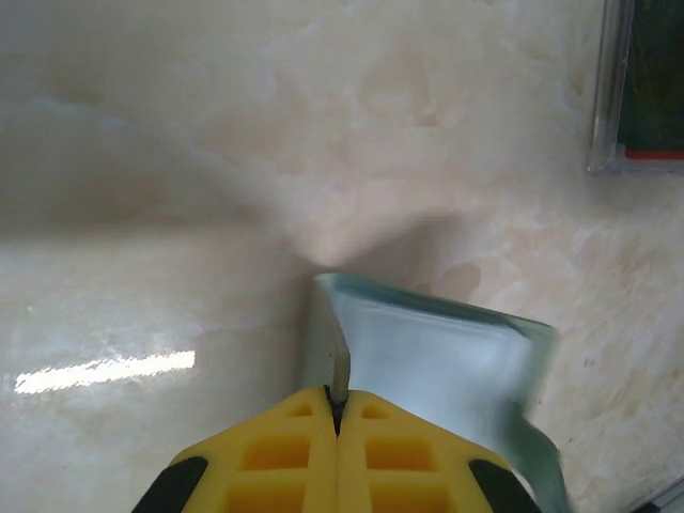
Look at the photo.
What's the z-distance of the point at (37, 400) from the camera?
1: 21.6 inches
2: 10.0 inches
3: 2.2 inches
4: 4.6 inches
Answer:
4
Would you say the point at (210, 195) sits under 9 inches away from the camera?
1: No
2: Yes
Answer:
2
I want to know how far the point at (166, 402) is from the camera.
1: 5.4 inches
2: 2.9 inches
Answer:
1
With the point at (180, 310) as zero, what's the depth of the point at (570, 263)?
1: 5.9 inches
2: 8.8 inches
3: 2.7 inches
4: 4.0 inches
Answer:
4
